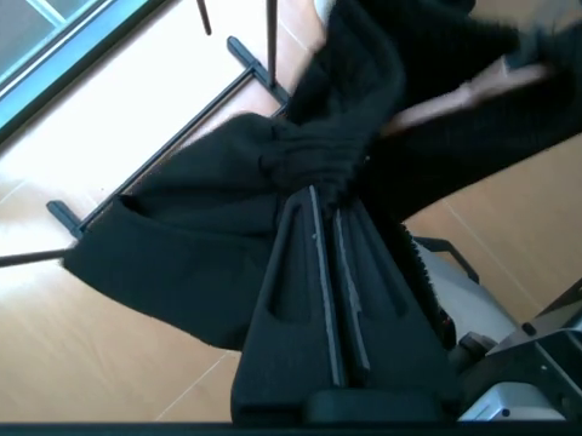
measured depth of point [126, 325]: 1.21 m
camera-to-point [138, 142] distance: 1.22 m
distance between point [138, 142] and point [245, 28]: 0.49 m
Euclidean distance point [47, 361] to point [210, 57]: 1.07 m
Euclidean point [500, 236]–point [126, 325]: 1.21 m
point [47, 361] depth: 1.20 m
range to point [500, 236]: 1.27 m
